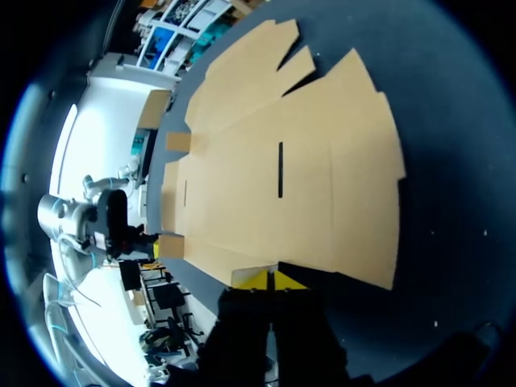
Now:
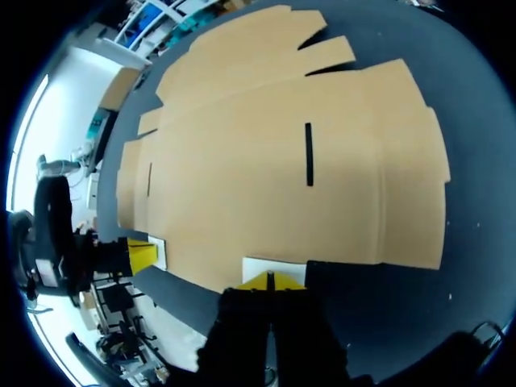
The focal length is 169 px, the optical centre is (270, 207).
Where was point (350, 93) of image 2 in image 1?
[316, 103]
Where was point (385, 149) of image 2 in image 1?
[345, 155]
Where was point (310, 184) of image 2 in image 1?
[280, 196]
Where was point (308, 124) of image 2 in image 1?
[281, 143]
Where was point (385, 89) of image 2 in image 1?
[352, 87]
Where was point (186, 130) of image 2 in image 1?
[206, 154]
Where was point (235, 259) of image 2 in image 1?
[234, 255]
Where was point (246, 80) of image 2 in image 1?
[242, 107]
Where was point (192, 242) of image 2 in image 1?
[210, 242]
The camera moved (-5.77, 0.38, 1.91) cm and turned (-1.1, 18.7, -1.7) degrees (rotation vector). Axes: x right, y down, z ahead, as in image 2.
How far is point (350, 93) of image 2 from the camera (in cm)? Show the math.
Match in image 1: (316, 103)
Lens distortion: too large to triangulate
Estimated depth ≈ 9.3 cm
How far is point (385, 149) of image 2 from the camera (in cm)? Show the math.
Match in image 1: (345, 155)
Lens distortion: too large to triangulate
Estimated depth ≈ 8.3 cm
